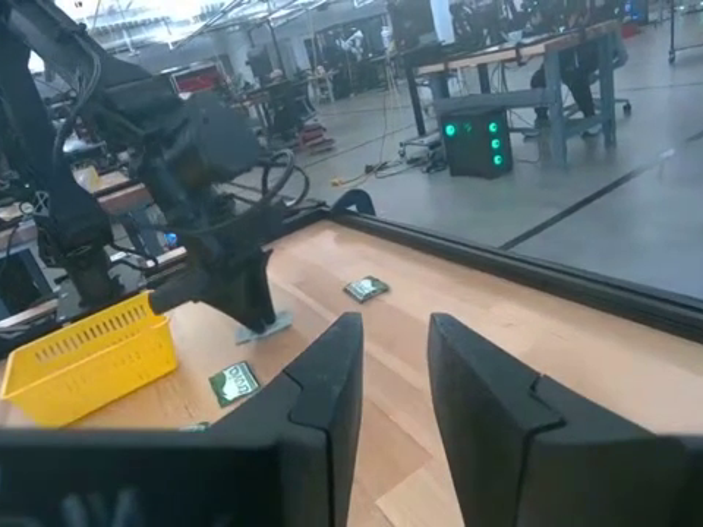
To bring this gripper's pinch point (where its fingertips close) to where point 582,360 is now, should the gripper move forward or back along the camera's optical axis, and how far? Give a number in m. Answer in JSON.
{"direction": "forward", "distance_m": 0.233}

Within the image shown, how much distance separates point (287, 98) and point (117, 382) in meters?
4.116

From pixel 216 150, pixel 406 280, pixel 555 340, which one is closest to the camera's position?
pixel 555 340

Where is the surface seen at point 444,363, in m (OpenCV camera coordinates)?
(0.018, 0.019, 0.091)

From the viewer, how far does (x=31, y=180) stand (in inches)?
23.08

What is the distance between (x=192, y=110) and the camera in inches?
16.64

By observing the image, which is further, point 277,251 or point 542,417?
point 277,251

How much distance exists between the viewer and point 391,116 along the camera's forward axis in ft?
14.147

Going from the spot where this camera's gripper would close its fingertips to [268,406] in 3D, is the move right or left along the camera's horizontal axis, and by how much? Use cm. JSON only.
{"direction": "left", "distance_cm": 2.1}

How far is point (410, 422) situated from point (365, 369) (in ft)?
0.265

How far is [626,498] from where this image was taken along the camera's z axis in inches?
1.65

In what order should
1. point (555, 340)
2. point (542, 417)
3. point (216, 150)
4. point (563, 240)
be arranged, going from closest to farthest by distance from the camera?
point (542, 417) → point (555, 340) → point (216, 150) → point (563, 240)

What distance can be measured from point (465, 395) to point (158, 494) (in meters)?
0.058

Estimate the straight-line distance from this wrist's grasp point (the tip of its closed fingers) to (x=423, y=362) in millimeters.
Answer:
295

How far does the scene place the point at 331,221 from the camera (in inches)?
31.66

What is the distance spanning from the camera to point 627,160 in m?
2.954

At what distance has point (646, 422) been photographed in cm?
28.0

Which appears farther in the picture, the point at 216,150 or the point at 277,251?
the point at 277,251

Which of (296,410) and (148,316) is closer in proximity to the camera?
(296,410)

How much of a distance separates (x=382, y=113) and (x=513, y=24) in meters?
1.580

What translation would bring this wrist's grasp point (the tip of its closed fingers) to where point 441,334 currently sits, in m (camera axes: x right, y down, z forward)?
(0.007, -0.004, -0.017)

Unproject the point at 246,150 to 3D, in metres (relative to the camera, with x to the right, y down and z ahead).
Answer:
(-0.094, -0.102, 0.423)

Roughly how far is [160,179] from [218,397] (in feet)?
0.680

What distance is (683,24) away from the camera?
12.479 feet

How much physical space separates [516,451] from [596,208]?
272.5cm

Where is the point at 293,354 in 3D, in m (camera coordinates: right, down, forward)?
(-0.056, 0.088, 0.455)

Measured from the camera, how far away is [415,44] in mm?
3339
